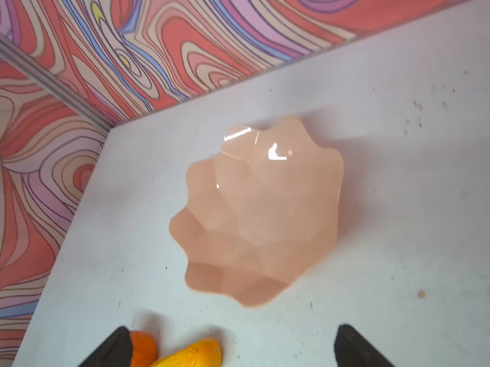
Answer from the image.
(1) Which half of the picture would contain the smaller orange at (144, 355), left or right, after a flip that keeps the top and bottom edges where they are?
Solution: right
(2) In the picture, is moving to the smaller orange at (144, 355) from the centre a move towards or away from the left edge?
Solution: towards
